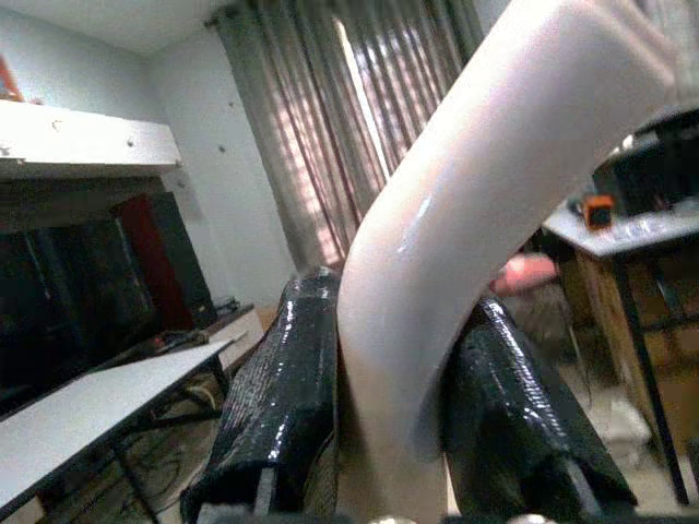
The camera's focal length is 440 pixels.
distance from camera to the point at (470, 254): 6.3 centimetres
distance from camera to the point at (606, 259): 96.0 centimetres
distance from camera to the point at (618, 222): 112.6 centimetres
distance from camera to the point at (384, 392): 6.8 centimetres
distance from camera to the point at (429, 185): 6.3 centimetres
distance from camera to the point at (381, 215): 6.8 centimetres
